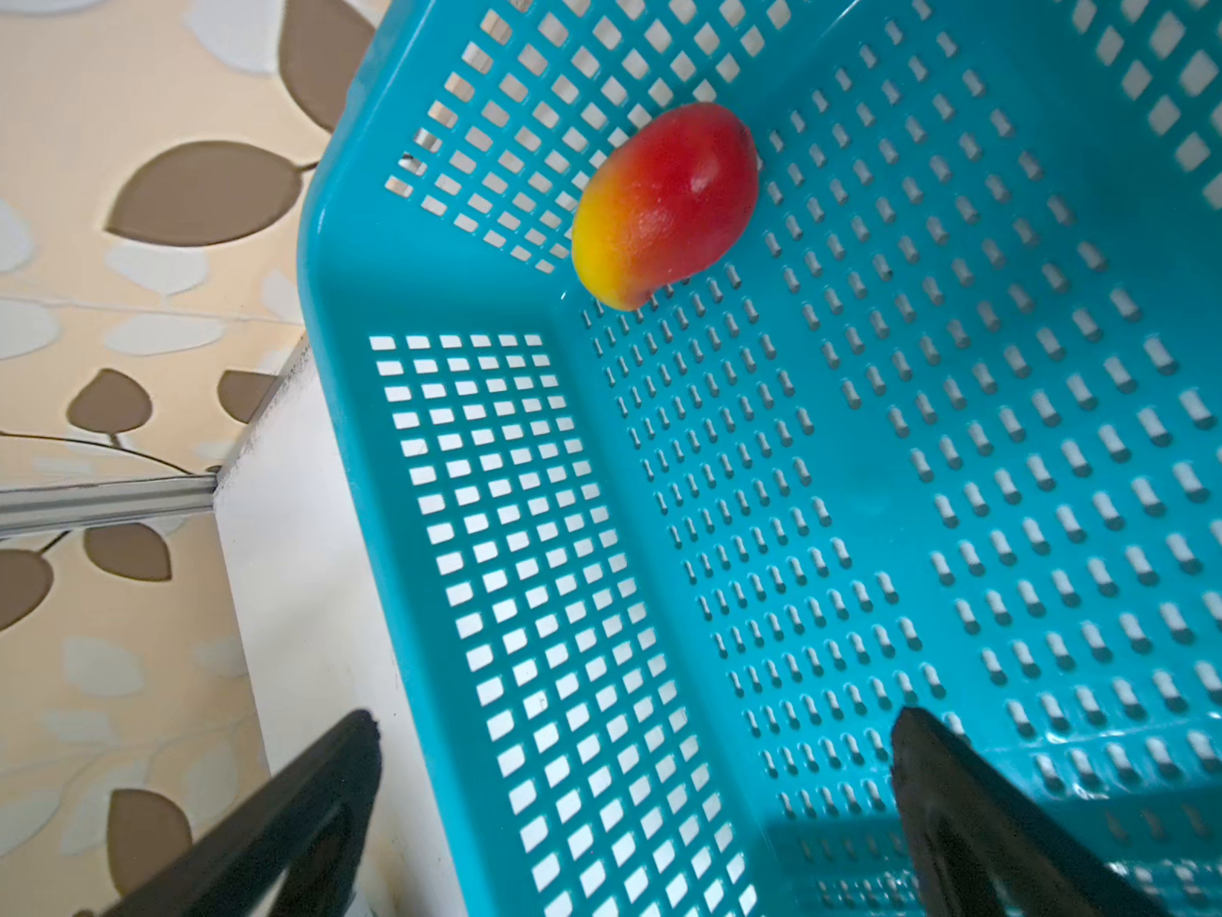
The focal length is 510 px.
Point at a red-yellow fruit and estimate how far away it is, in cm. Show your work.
Location: (667, 205)
Edges: (578, 276), (751, 138)
Size in the image = sqrt((751 - 578)^2 + (276 - 138)^2) = 221 px
Actual size ≈ 7.4 cm
Distance from the camera = focal length * actual size / size in the image = 510 * 7.4 / 221 = 17.1 cm
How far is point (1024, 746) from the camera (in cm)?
15.8
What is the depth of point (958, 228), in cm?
16.2
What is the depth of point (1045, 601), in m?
0.15
